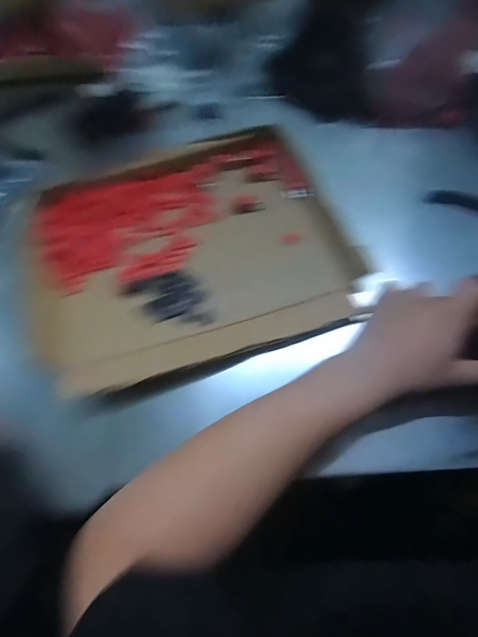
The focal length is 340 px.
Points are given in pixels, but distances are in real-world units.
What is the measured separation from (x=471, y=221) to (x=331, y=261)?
9.52 inches

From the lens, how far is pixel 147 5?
1.376ft

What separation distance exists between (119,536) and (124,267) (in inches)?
10.06

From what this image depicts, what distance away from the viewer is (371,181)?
0.482 m

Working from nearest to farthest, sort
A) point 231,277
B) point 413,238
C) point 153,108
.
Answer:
point 231,277 → point 153,108 → point 413,238

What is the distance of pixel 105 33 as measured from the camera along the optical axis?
0.448 m

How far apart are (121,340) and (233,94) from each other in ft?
1.249

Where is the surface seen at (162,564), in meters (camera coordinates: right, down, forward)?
(-0.052, 0.167, 0.227)

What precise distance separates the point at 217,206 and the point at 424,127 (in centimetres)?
29.3

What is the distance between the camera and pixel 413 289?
0.343m

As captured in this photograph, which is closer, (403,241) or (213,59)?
(213,59)

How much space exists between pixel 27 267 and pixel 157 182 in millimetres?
174

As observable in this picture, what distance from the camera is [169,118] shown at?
18.50 inches

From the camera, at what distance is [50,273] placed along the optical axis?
36.2 cm

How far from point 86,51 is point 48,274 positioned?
335 mm

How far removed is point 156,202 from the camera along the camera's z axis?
40.5cm

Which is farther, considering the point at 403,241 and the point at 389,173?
the point at 403,241

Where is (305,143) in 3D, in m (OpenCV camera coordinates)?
(0.088, -0.236, 0.471)

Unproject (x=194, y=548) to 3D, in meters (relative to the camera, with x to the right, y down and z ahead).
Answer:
(-0.032, 0.164, 0.240)

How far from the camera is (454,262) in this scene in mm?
535

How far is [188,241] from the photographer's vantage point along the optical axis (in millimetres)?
388

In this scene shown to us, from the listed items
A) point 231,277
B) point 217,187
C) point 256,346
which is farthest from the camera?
point 217,187
